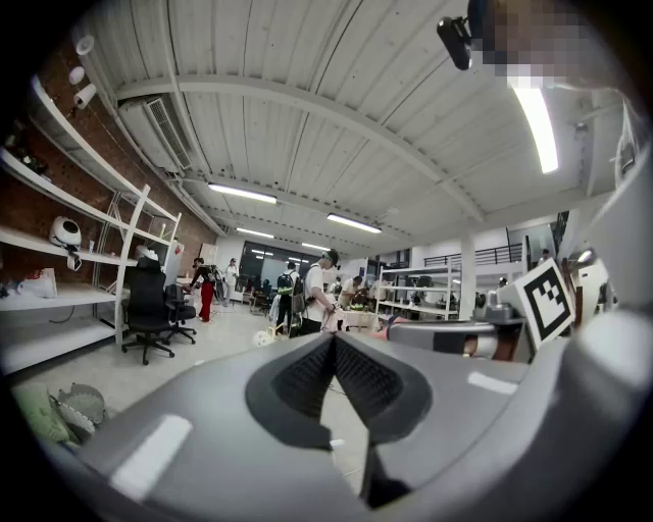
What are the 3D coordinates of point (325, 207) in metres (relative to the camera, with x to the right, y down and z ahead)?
(-0.073, -1.068, 3.024)

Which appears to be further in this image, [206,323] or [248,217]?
[248,217]

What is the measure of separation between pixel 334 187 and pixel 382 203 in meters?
0.968

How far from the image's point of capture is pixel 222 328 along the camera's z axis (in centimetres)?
255.8

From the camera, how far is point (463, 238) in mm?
2523

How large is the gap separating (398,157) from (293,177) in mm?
1637

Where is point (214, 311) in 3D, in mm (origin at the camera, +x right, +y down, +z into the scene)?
(-3070, 1388, 3432)

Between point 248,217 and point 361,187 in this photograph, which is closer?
point 361,187

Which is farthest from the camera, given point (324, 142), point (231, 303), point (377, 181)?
point (231, 303)

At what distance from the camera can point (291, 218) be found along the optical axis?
13.454ft

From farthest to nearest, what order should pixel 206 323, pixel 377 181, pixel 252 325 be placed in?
1. pixel 252 325
2. pixel 206 323
3. pixel 377 181

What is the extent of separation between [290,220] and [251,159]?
92.01 inches

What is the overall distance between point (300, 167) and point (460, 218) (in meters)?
3.240

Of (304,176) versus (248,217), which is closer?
(304,176)

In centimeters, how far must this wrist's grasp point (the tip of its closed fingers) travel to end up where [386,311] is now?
438.1

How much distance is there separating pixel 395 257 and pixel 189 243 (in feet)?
22.781

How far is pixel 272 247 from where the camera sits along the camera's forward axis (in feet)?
16.838

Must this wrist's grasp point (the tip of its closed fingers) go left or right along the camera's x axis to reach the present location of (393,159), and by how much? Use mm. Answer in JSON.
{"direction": "right", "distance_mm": 807}

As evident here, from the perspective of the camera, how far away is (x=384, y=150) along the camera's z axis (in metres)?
1.574

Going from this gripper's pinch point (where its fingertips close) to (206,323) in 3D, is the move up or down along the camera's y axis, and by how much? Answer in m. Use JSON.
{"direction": "down", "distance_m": 1.261}

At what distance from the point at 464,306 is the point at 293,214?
4329 mm

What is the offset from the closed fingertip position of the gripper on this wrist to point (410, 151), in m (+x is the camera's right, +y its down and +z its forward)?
(0.879, -1.244, 1.248)

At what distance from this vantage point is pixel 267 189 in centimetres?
264.0

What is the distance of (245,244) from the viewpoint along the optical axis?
494.0 centimetres

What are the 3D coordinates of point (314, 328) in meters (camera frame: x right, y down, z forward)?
(-0.167, 0.781, 1.639)

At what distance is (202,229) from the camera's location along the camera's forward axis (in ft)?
13.098

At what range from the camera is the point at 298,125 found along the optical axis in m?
1.392
